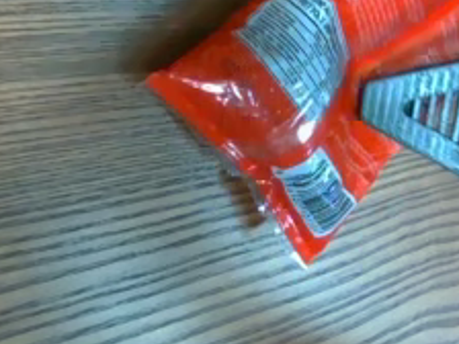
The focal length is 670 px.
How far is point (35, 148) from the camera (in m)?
0.208
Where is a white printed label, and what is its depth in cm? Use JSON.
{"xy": [291, 33], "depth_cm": 21.7}
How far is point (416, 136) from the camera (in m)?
0.235
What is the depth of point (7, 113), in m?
0.199
